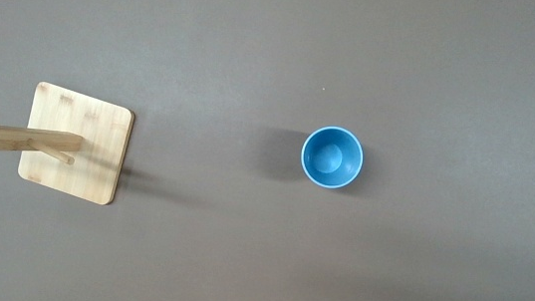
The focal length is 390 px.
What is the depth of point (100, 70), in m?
0.610
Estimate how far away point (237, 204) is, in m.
0.625
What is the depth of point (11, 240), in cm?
65.7
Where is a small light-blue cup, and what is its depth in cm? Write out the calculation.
Position in the image: (333, 151)
Opposite edges: (332, 127), (332, 187)
Size in pixels = 187 - 127 = 60 px
Real size: about 8.6 cm
Depth = focal length * real size / size in pixels = 390 * 8.6 / 60 = 55.9 cm
